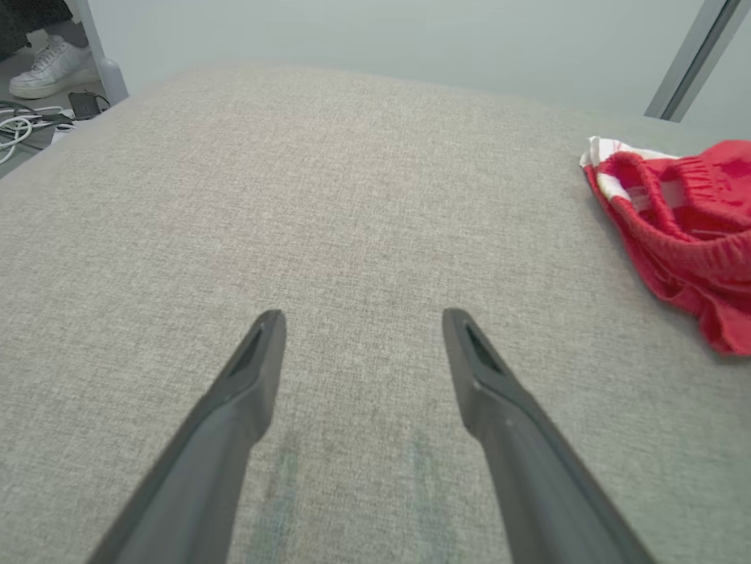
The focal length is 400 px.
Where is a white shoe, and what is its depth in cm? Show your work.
Location: (64, 64)
Endpoints: (43, 48), (57, 91)
Apparent size = sqrt((57 - 43)**2 + (91 - 48)**2) = 45 px
Real size ~ 13.2 cm
Distance from the camera = focal length * real size / apparent size = 400 * 13.2 / 45 = 117.3 cm
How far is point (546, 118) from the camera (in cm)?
33.4
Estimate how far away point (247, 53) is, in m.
0.679
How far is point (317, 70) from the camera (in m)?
0.393
